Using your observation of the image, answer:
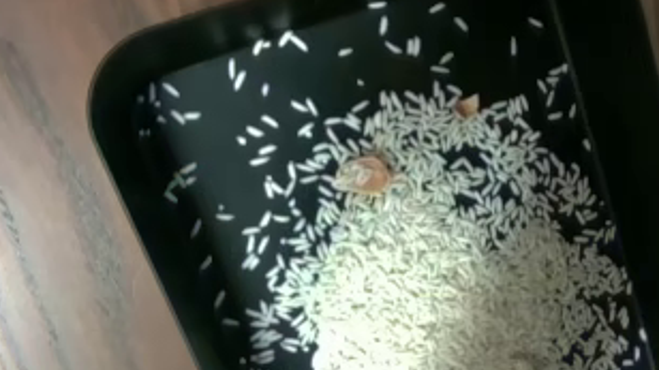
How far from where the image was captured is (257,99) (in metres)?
0.259

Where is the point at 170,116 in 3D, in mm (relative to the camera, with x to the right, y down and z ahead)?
(-54, -23, 254)

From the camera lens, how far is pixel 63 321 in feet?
0.833

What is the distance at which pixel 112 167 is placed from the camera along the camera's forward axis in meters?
0.227

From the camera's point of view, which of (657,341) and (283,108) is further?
(657,341)

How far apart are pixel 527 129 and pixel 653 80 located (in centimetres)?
5.2

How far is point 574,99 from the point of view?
0.283 meters

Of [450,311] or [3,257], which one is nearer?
[3,257]

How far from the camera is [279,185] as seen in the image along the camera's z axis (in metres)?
0.262

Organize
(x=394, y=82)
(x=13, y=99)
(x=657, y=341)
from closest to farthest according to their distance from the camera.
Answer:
1. (x=13, y=99)
2. (x=394, y=82)
3. (x=657, y=341)

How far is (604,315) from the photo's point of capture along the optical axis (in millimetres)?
293

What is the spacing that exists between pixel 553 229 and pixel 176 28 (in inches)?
6.56

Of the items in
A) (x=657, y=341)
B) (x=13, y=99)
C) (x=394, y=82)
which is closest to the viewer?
(x=13, y=99)

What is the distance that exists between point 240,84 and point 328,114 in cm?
3.3

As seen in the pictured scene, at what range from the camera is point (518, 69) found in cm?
27.8

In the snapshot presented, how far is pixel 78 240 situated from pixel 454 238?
0.139 meters

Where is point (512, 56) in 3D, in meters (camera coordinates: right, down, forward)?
(0.074, -0.052, 0.277)

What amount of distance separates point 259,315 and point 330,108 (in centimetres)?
8.2

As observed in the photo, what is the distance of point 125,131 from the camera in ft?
0.796

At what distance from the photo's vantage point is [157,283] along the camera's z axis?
0.852 feet

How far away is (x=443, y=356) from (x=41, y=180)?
162mm

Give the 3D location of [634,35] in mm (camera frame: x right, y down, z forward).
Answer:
(114, -56, 252)

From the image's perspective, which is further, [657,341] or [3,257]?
[657,341]
